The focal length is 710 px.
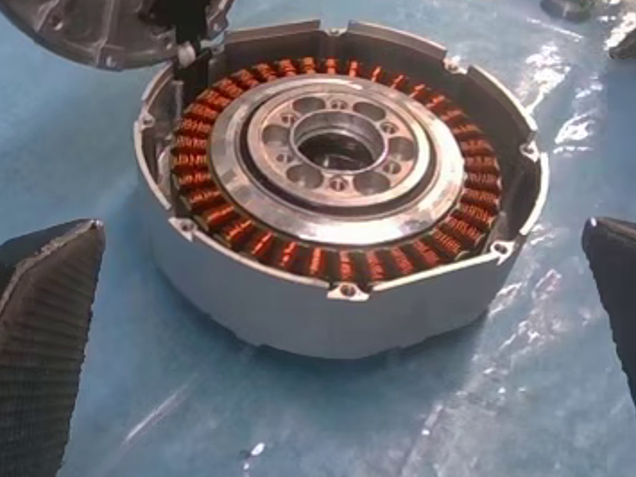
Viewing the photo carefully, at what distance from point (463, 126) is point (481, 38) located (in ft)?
0.31

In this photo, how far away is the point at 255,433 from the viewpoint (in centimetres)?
14.6

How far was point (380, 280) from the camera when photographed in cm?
14.3

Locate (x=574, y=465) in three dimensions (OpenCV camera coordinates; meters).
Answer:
(0.052, 0.046, 0.151)

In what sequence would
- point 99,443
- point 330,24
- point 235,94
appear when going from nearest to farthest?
point 99,443 < point 235,94 < point 330,24

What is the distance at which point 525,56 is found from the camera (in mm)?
254

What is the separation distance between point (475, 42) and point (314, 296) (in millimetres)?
158

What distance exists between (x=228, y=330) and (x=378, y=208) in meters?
0.04

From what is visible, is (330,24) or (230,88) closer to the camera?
(230,88)

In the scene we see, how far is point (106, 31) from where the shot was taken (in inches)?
6.02

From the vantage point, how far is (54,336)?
3.35 inches

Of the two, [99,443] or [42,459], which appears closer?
[42,459]

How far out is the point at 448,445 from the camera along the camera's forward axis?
151mm

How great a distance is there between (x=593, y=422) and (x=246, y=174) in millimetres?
91

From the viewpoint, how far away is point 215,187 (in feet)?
0.51

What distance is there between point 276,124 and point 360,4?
0.395 feet

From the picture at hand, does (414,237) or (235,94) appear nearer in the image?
(414,237)

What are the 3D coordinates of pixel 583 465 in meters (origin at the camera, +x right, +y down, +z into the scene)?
(0.053, 0.046, 0.152)

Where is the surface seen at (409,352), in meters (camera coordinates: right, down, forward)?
(0.020, 0.025, 0.164)

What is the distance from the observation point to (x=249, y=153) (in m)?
0.16

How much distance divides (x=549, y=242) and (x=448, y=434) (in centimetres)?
6.7

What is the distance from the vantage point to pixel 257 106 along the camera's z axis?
172 mm

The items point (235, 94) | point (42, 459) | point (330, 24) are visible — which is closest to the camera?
point (42, 459)
